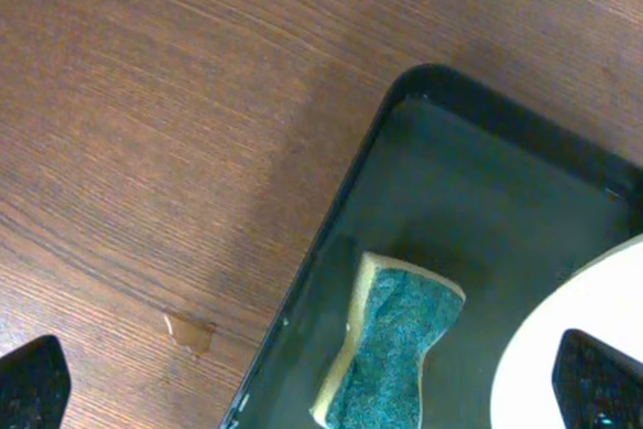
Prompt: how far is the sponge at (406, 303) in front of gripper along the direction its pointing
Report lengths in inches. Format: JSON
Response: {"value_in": 5.0}

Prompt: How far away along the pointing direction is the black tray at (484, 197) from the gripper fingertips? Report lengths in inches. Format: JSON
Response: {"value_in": 7.1}

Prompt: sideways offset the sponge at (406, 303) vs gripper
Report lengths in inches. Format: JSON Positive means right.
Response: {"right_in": 1.9}

